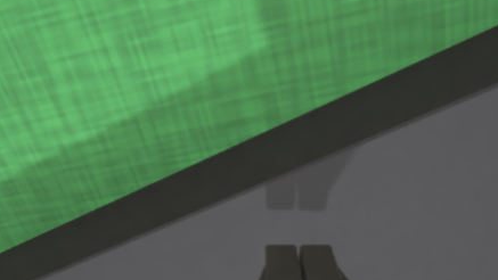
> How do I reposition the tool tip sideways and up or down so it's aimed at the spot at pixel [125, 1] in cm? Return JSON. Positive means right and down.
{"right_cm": -5.8, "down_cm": -6.4}
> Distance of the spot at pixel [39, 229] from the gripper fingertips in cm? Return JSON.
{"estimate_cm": 13.5}
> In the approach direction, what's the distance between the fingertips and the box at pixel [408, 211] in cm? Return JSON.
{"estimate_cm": 1.3}
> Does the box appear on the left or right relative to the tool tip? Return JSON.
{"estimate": "right"}
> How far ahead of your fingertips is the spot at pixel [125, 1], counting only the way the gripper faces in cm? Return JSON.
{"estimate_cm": 6.0}
